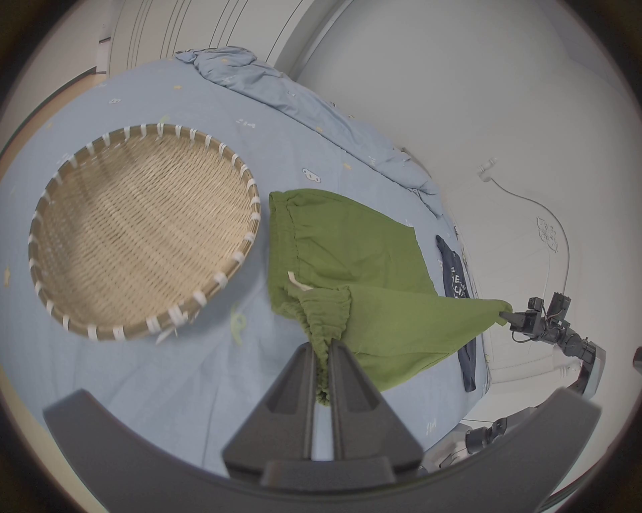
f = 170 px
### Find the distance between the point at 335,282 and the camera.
27.4 centimeters, roughly.

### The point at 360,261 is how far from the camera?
About 33.4 centimeters.

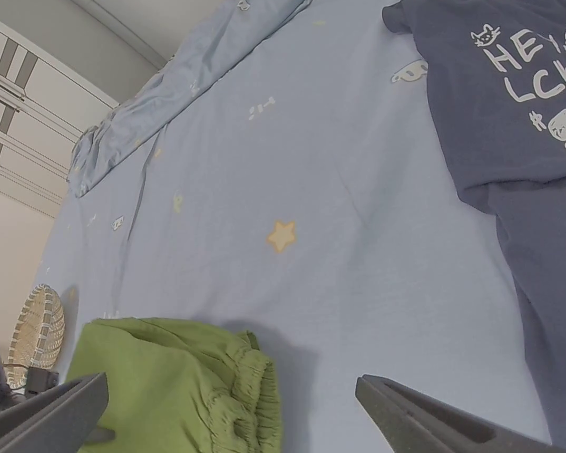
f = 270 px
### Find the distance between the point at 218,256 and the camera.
32.0 centimeters, roughly.

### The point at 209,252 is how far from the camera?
About 33.3 centimeters.

